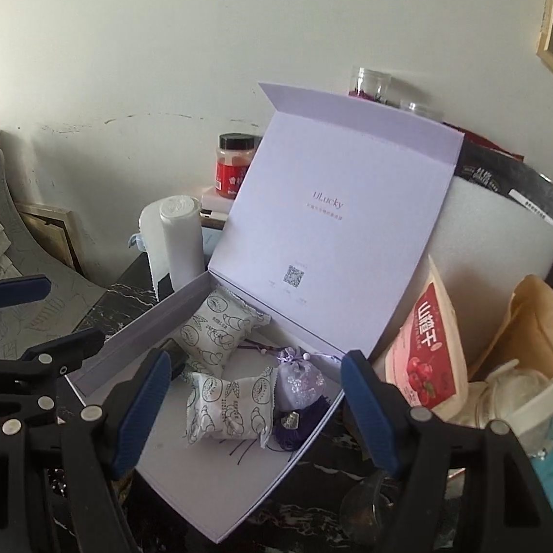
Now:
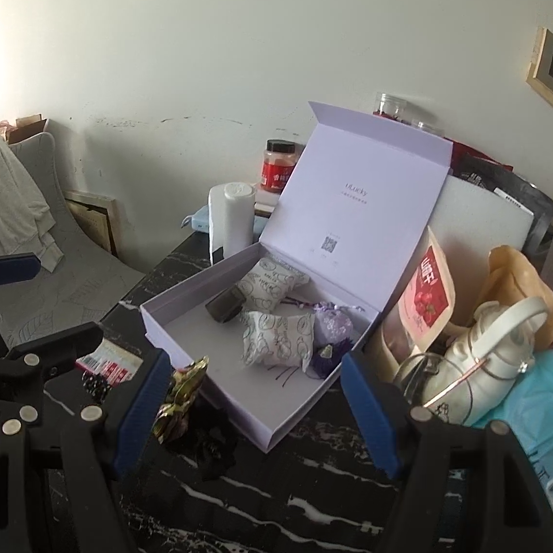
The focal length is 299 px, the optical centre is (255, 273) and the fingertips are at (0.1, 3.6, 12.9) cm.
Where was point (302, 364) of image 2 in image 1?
[260, 439]
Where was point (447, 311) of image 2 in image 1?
[452, 398]
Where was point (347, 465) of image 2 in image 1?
[317, 550]
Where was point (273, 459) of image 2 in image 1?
[227, 550]
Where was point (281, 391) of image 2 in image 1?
[236, 470]
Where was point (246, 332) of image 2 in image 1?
[191, 398]
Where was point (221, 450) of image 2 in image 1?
[166, 542]
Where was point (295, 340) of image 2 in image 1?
[248, 414]
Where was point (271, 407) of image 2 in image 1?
[223, 490]
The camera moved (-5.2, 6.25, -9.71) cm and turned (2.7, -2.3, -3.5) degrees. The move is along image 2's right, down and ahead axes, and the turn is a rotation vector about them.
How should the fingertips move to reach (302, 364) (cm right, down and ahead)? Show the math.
In image 1: (260, 439)
Lens distortion: too large to triangulate
Depth by eye ≈ 35.1 cm
Right of the camera ≈ 5.8 cm
Down from the camera ≈ 11.2 cm
From the fingertips = (right, down, depth) - fingertips = (5.8, 11.2, 35.1) - (0.1, 3.6, 12.9) = (5.7, 7.6, 22.2) cm
Between the fingers? no
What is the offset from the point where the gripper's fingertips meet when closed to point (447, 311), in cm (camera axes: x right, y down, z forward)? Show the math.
In image 1: (452, 398)
Lens distortion: too large to triangulate
Depth by eye ≈ 23.9 cm
Right of the camera ≈ 18.2 cm
Down from the camera ≈ 3.6 cm
From the fingertips = (right, down, depth) - fingertips = (18.2, 3.6, 23.9) - (0.1, 3.6, 12.9) = (18.1, 0.0, 11.0) cm
Between the fingers? no
